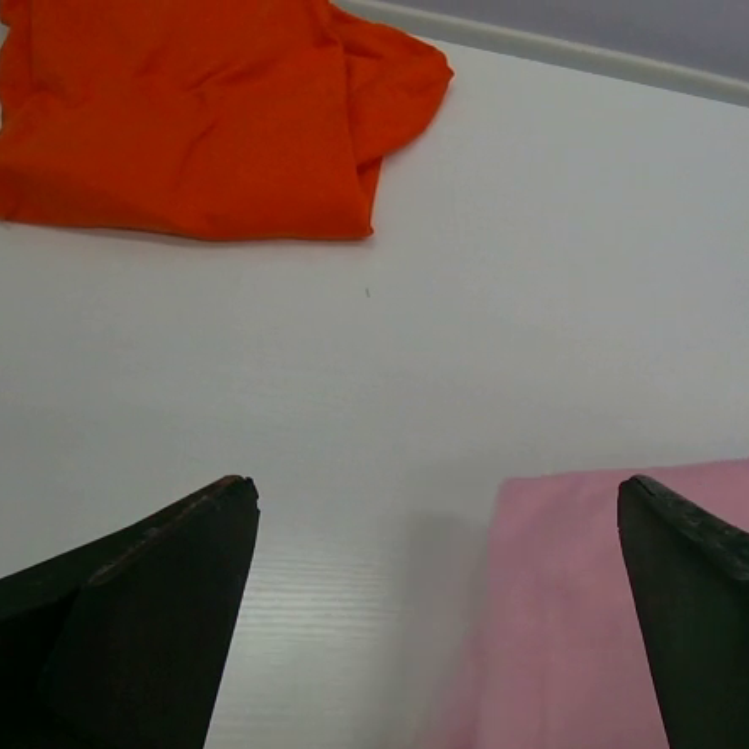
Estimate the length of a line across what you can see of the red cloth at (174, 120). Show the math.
Real size ≈ 27.3 cm
Edge pixels: (2, 120), (430, 120)
Size in the image = 430 - 2 = 428 px
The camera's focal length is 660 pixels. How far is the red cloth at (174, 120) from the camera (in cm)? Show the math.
Distance = focal length * real size / size in the image = 660 * 27.3 / 428 = 42.1 cm
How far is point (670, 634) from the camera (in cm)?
11.5
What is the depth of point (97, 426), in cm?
36.3
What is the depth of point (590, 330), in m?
0.44
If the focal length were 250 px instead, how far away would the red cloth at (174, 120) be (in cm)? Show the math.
Distance = focal length * real size / size in the image = 250 * 27.3 / 428 = 15.9 cm
